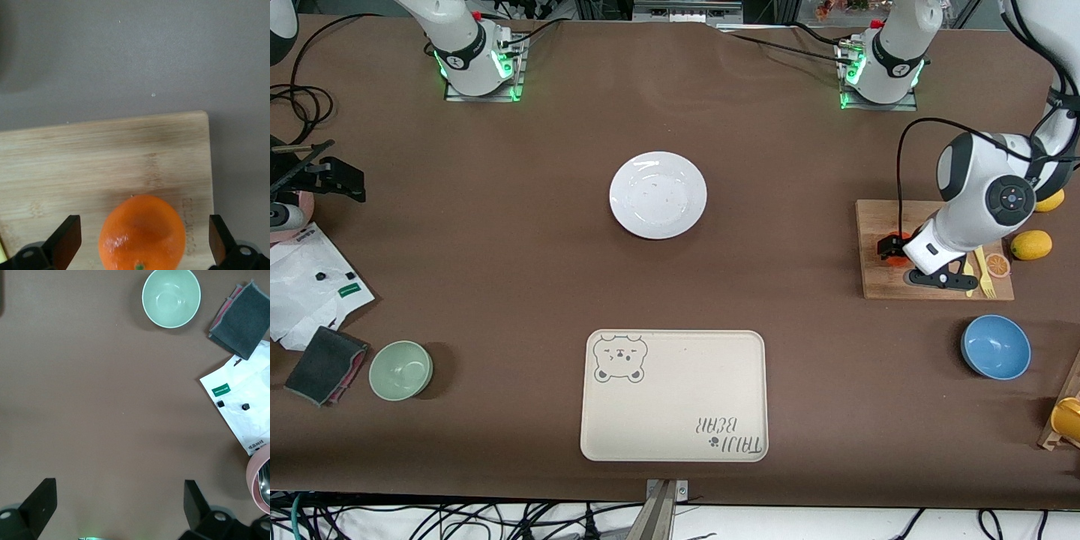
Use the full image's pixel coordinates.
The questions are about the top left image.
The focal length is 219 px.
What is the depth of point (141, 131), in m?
0.204
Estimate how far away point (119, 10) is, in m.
0.196
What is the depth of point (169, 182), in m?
0.214
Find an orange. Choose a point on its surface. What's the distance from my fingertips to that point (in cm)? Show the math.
Where the fingertips would meet: pixel (145, 219), depth ≈ 16.4 cm
Orange: pixel (142, 230), depth ≈ 16.0 cm
Ahead = object depth - fingertip depth = 16.0 - 16.4 = -0.4 cm
Right of the fingertips ≈ -0.2 cm
Down from the fingertips ≈ 0.6 cm
Straight-line distance = √(ahead² + right² + down²) = √((-0.4)² + (-0.2)² + 0.6²) = 0.7 cm
